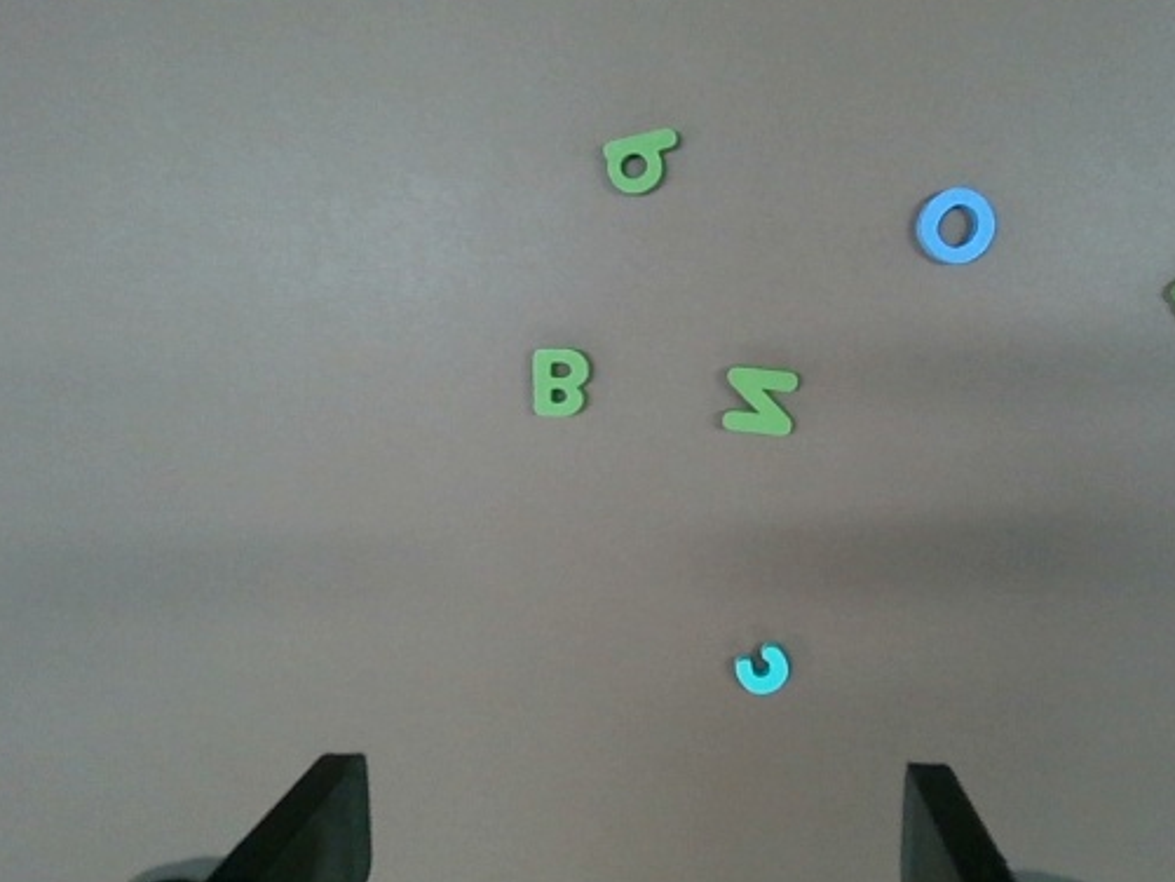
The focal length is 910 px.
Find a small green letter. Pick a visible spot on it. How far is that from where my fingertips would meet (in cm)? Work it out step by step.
Where the fingertips would meet: at (637, 806), depth ~ 16.4 cm
Small green letter: at (559, 369), depth ~ 42.2 cm
Ahead = object depth - fingertip depth = 42.2 - 16.4 = 25.8 cm
Right of the fingertips ~ -5.2 cm
Down from the fingertips ~ -10.5 cm
Distance = sqrt(ahead**2 + right**2 + down**2) = sqrt(25.8**2 + (-5.2)**2 + (-10.5)**2) = 28.3 cm
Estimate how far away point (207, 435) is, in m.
0.426
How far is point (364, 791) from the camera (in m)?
0.161
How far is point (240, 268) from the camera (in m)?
0.412
